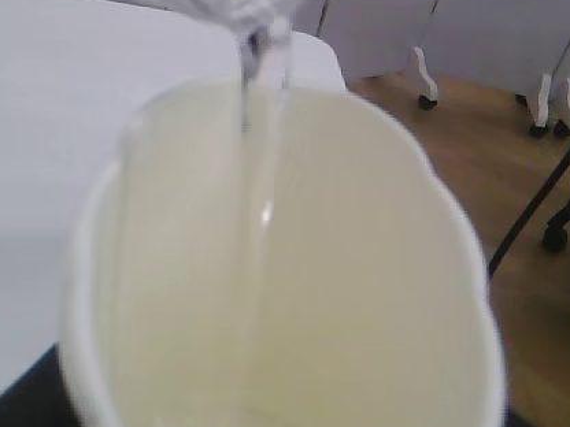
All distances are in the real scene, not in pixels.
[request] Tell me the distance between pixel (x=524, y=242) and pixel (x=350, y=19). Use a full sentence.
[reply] The 3D distance between pixel (x=524, y=242) and pixel (x=350, y=19) comes to 710 millimetres.
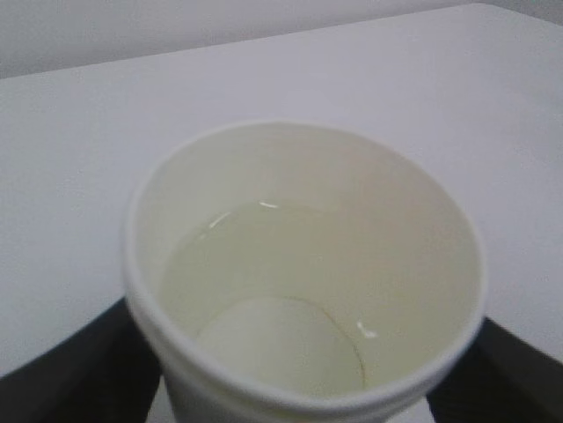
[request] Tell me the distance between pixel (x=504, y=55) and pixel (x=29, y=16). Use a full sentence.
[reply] The 3D distance between pixel (x=504, y=55) and pixel (x=29, y=16) comes to 455 millimetres.
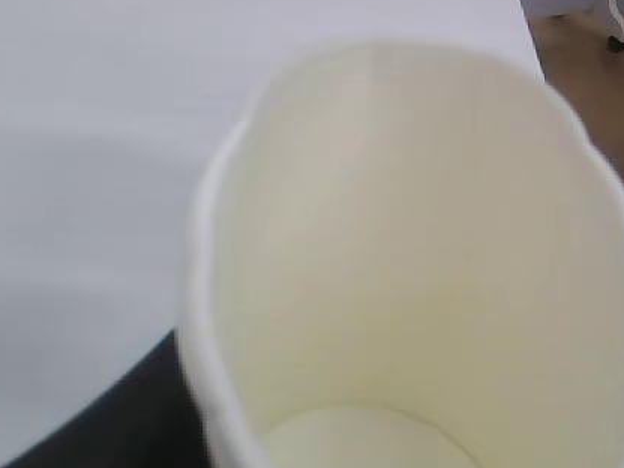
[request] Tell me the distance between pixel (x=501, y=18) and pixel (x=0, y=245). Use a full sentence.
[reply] The 3D distance between pixel (x=501, y=18) and pixel (x=0, y=245) comes to 309 millimetres.
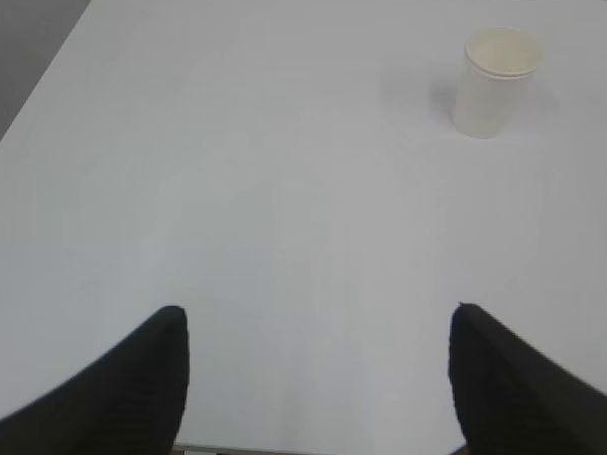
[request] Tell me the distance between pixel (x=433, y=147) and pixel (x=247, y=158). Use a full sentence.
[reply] The 3D distance between pixel (x=433, y=147) and pixel (x=247, y=158) comes to 186 millimetres.
